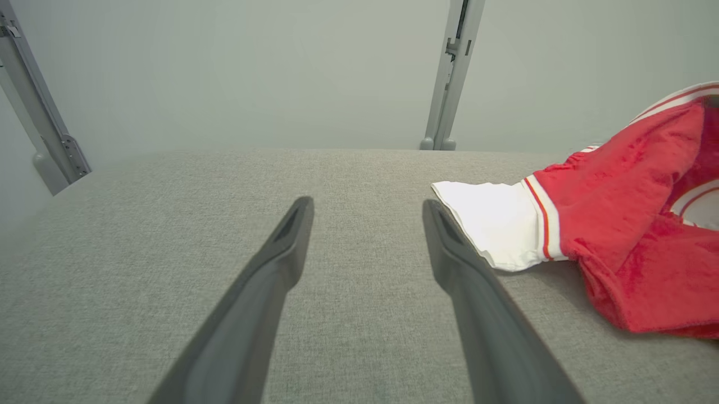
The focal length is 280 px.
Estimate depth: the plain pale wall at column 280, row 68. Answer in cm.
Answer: Somewhere near 65.9cm.
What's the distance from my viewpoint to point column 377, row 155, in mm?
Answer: That's 408mm.
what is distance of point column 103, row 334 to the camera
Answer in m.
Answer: I'd estimate 0.166m.
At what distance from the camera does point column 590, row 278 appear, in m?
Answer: Roughly 0.187m from the viewpoint.
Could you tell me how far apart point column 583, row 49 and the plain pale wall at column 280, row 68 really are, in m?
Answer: About 0.790m, straight-line.
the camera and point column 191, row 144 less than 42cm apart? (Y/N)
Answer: N
